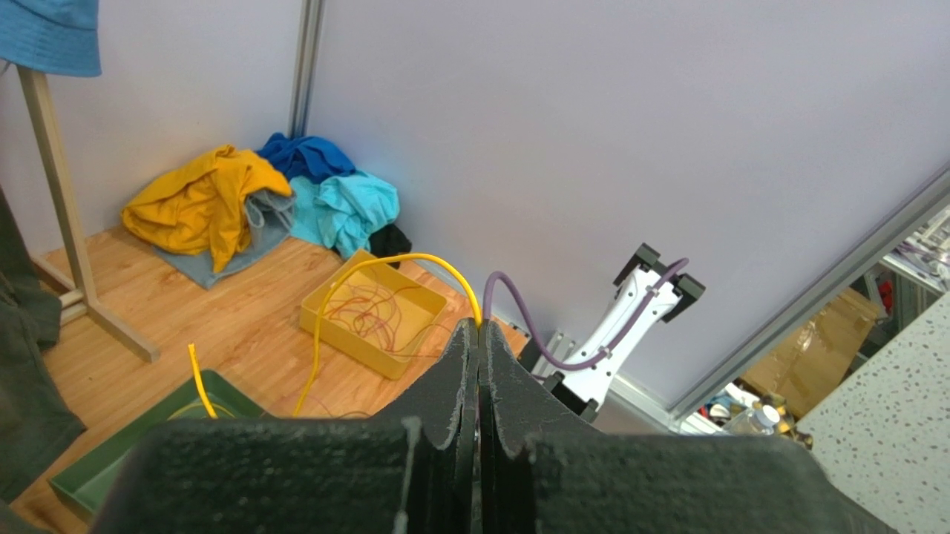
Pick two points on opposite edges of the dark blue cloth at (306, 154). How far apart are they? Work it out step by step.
Physical size ≈ 8.2 cm
Edges: (304, 175), (309, 136)
Size in the image = √((309 − 304)² + (175 − 136)²) = 39 px
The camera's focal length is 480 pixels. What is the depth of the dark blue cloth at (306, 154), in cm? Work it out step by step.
Depth = focal length × physical size / size in the image = 480 × 8.2 / 39 = 100.9 cm
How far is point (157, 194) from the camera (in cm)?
79.6
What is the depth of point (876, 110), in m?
0.62
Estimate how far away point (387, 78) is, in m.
0.93
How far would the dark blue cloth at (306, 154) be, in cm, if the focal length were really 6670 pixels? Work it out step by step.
Depth = focal length × physical size / size in the image = 6670 × 8.2 / 39 = 1402.4 cm
